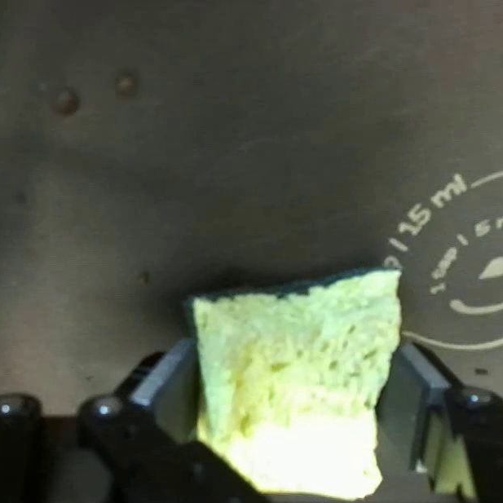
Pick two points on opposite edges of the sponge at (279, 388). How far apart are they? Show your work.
True span ≈ 4.6 cm
Opposite edges: (202, 393), (384, 383)
Span in pixels = √((384 − 202)² + (393 − 383)²) = 182 px
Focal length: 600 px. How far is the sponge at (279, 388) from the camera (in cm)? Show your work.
Depth = focal length × true span / span in pixels = 600 × 4.6 / 182 = 15.2 cm
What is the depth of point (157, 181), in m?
0.137
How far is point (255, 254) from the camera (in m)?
0.152
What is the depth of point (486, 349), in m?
0.177
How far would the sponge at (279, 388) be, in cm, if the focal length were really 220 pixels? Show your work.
Depth = focal length × true span / span in pixels = 220 × 4.6 / 182 = 5.6 cm
